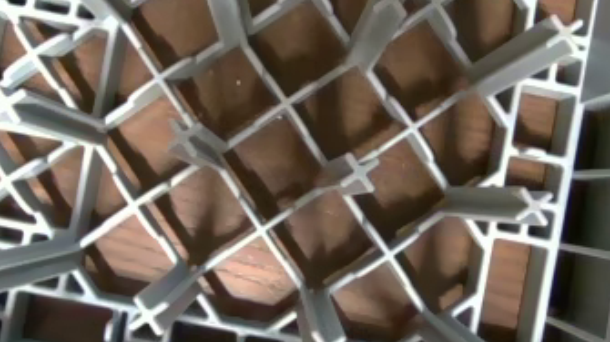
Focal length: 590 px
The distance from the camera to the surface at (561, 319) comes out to 259 mm.
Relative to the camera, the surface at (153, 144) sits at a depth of 270 mm.
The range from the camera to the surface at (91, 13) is 264 mm.
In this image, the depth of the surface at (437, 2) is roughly 263 mm.
